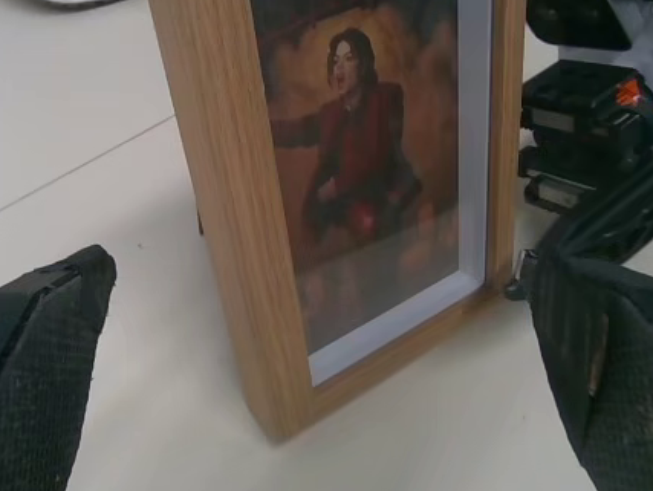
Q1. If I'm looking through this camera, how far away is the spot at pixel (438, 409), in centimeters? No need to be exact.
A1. 21 cm

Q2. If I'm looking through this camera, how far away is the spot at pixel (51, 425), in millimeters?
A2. 74 mm

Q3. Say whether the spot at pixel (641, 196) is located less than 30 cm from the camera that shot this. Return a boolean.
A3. true

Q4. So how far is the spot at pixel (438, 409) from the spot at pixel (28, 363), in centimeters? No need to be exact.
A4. 17 cm

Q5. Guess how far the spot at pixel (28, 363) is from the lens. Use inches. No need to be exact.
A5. 3 in

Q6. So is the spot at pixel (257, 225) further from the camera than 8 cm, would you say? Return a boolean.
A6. true

